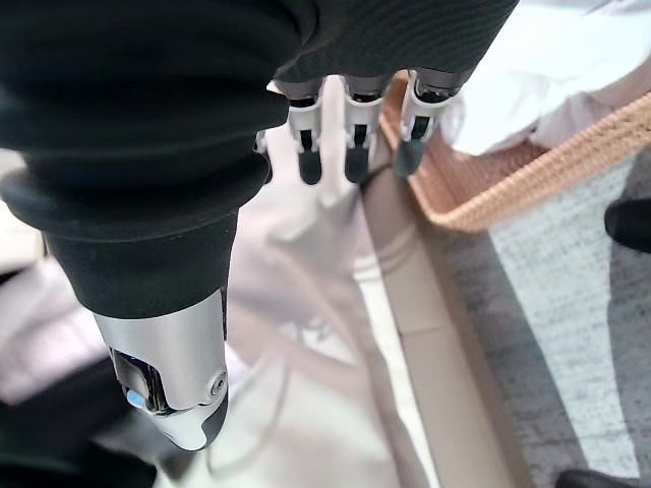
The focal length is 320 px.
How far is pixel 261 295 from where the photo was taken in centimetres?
36.3

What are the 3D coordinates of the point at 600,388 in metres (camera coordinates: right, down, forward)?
(0.407, 0.182, 0.451)

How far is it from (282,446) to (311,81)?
1.066ft

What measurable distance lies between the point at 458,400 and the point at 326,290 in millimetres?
194

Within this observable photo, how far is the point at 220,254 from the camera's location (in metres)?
0.074

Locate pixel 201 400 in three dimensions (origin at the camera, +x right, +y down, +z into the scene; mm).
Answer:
(-29, 38, 87)

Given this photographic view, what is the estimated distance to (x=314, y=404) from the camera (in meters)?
0.343

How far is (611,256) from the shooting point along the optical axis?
1.491 ft

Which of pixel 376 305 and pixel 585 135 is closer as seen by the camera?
pixel 585 135

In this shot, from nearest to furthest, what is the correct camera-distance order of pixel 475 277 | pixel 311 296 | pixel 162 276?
pixel 162 276, pixel 311 296, pixel 475 277

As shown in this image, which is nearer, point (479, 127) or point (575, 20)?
point (575, 20)

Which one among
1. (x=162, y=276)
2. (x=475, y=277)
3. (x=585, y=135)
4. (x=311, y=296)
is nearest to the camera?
(x=162, y=276)

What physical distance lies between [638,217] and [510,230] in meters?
0.153

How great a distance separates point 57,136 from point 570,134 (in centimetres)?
47.2

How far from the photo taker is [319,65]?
0.089 metres

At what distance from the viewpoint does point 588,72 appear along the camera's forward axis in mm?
315

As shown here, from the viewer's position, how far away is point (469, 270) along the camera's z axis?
0.568 metres

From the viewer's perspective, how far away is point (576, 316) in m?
0.475

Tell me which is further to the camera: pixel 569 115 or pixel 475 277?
pixel 475 277

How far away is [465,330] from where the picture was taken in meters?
0.405

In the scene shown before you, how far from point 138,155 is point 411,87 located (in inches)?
4.50

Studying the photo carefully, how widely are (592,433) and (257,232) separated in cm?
54.2

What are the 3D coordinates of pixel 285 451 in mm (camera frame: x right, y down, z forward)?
(-25, 191, 321)
